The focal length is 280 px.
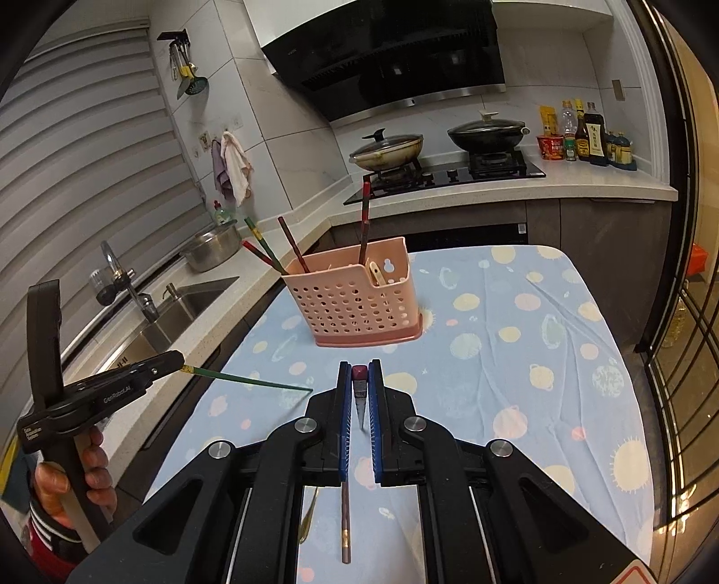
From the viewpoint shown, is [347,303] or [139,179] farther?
[139,179]

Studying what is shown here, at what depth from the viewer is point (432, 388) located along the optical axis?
0.34 metres

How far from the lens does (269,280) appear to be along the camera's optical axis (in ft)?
2.31

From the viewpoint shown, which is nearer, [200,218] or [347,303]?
[347,303]

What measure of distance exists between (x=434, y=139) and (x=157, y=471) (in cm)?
156.9

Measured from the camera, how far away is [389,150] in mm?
933

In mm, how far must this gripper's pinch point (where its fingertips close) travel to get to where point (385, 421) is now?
48

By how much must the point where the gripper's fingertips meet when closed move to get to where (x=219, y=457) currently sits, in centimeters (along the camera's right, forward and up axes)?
(-4.0, -6.9, -0.6)

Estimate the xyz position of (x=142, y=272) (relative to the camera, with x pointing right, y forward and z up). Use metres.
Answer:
(-0.870, 0.850, 0.119)

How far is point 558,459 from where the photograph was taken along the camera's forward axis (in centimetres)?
19.9

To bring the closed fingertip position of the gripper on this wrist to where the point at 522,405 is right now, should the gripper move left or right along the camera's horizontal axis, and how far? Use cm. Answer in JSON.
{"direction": "right", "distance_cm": 18.7}

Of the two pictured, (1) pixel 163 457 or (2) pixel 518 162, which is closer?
(1) pixel 163 457

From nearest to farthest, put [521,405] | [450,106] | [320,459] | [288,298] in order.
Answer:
[320,459]
[521,405]
[288,298]
[450,106]

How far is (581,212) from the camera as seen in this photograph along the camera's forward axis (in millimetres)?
634

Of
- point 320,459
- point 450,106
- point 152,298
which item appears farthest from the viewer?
point 450,106

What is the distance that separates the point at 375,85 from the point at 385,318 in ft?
3.74

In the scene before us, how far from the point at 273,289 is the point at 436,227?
1.789 ft

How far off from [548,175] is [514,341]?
0.72 m

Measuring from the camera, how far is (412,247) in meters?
0.95

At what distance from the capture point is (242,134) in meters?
0.85

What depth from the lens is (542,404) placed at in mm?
259

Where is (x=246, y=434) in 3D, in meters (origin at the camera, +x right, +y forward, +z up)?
(-0.169, 0.354, -0.196)

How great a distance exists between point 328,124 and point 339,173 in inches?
11.53

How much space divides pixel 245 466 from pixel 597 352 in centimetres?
41.0

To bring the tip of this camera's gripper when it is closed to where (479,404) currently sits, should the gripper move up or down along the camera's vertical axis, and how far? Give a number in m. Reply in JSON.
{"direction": "down", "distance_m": 0.085}

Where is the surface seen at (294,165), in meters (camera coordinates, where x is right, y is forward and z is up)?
(-0.272, 1.010, 0.552)

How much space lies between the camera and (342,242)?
3.356 feet
